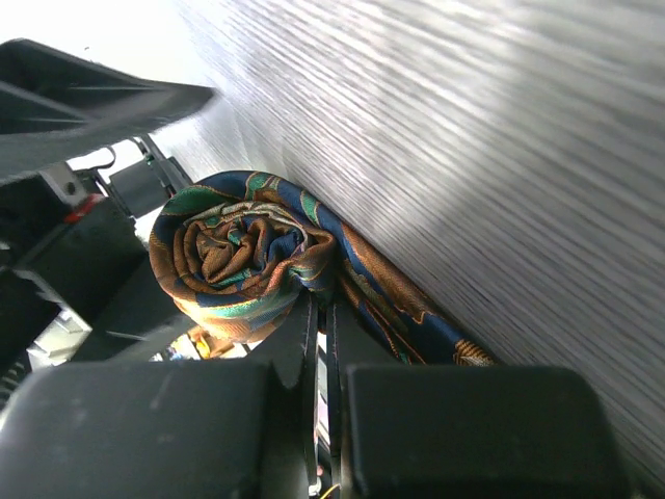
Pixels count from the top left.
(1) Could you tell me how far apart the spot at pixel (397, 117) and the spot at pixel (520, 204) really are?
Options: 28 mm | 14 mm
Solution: 28 mm
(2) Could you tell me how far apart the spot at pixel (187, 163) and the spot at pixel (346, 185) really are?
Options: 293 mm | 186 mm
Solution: 293 mm
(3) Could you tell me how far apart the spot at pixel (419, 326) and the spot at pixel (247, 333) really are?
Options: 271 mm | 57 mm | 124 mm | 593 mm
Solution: 57 mm
